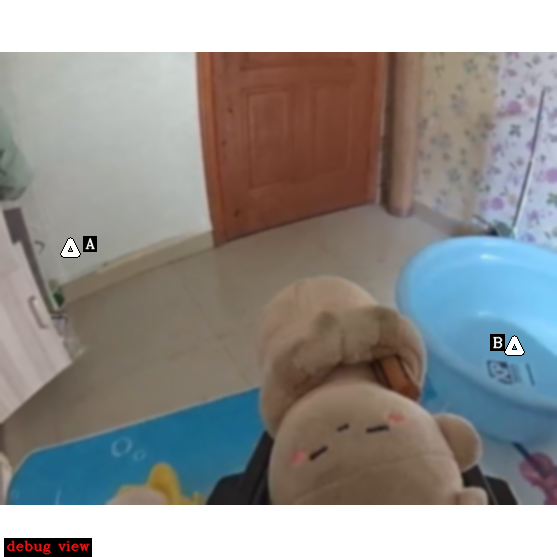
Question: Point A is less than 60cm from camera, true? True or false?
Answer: false

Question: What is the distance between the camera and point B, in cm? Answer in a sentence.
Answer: The camera depth at point B is 37.0cm.

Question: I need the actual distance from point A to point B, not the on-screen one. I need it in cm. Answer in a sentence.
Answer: Point A and point B are 154.4cm apart.

